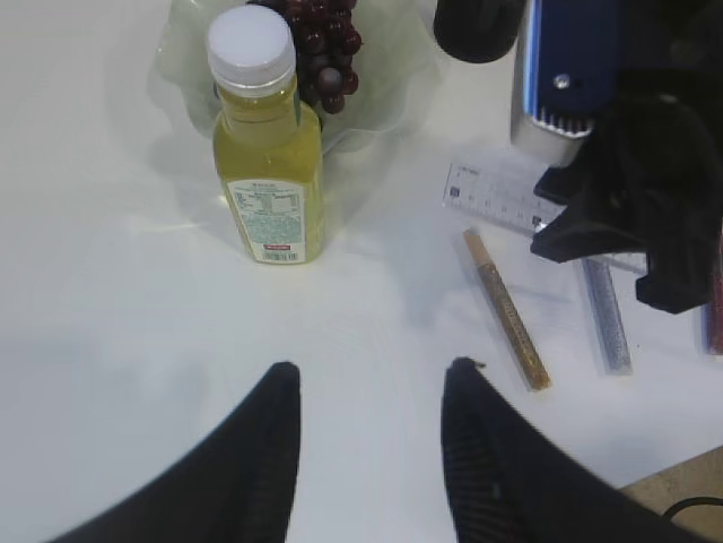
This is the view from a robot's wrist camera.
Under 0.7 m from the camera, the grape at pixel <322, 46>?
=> Yep.
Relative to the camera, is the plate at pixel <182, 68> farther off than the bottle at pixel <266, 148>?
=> Yep.
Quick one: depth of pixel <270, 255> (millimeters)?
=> 406 mm.
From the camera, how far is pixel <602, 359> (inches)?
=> 16.1 in.
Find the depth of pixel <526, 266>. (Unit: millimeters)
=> 436 mm.
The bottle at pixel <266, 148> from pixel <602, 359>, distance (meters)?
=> 0.285 m.
